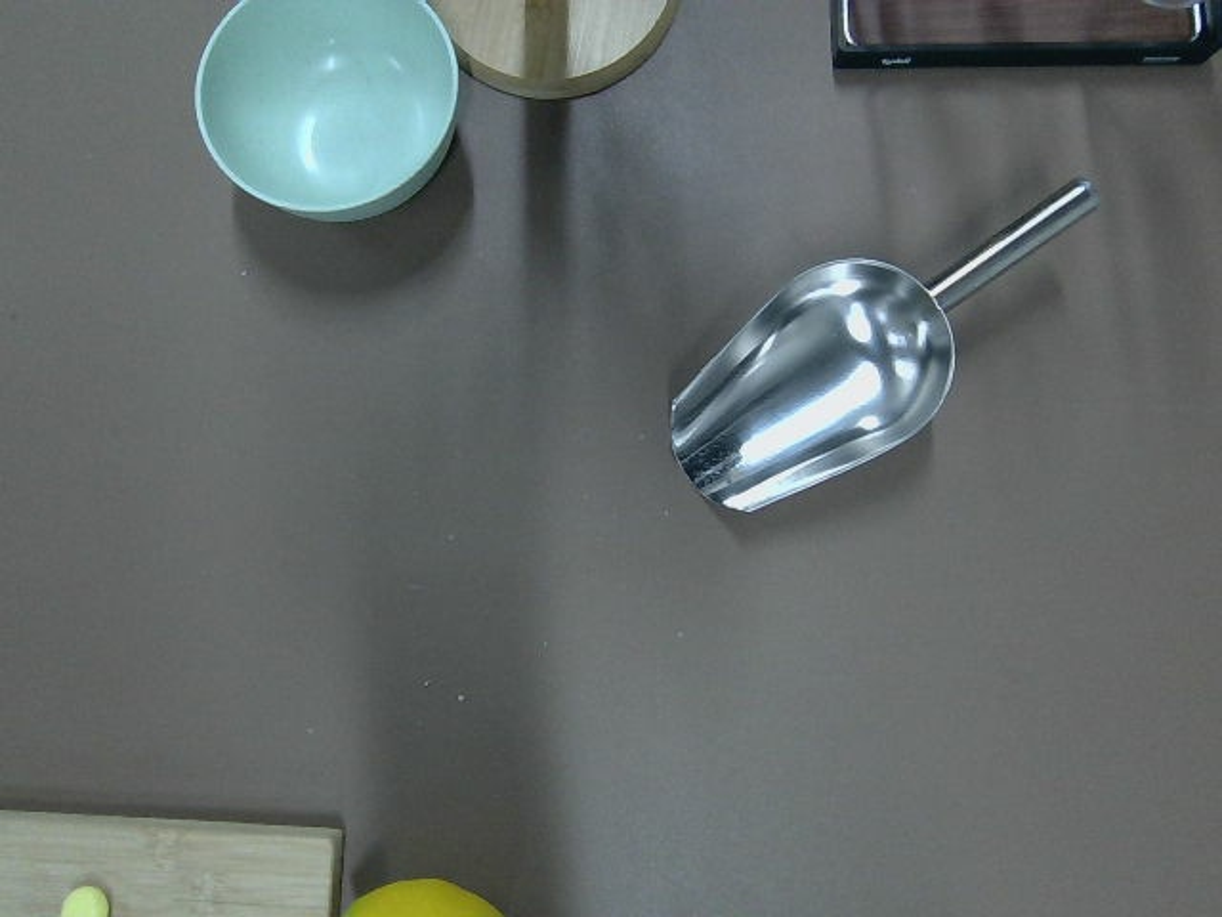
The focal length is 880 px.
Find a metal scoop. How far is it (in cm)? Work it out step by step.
Pixel: (837, 371)
Edge pixels: (854, 261), (931, 416)
Size in the image = √((931 - 854)² + (416 - 261)²) = 173 px
True size ≈ 8.6 cm
Distance from the camera = focal length · true size / size in the image = 880 · 8.6 / 173 = 43.7 cm
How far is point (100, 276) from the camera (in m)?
0.495
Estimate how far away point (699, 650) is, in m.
0.456
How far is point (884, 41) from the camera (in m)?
0.495
